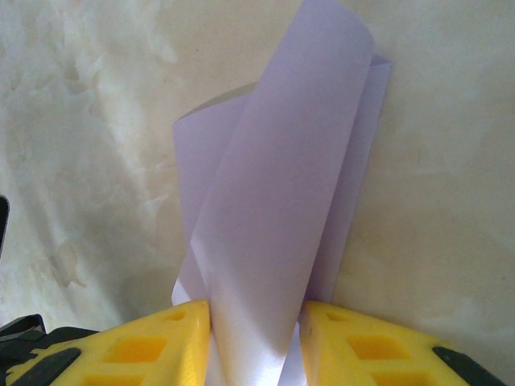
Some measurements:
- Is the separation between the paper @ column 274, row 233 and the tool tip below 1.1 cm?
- nope
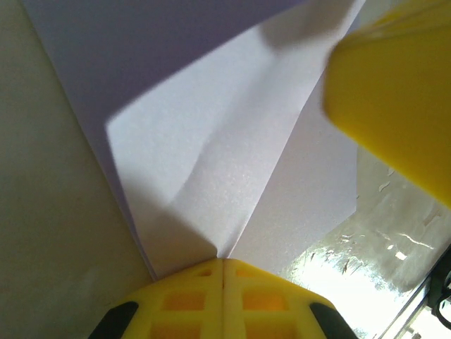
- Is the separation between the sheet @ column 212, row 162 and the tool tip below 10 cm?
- yep
